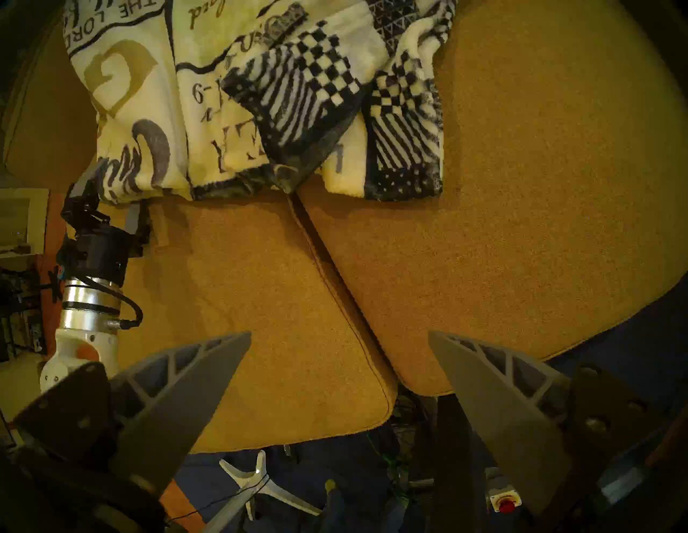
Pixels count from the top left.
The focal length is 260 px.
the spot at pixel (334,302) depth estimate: 33.9cm.
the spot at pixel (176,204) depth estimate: 36.1cm.
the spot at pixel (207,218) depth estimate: 34.9cm.
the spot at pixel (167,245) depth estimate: 37.5cm.
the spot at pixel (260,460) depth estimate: 120.4cm.
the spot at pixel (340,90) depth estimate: 20.7cm.
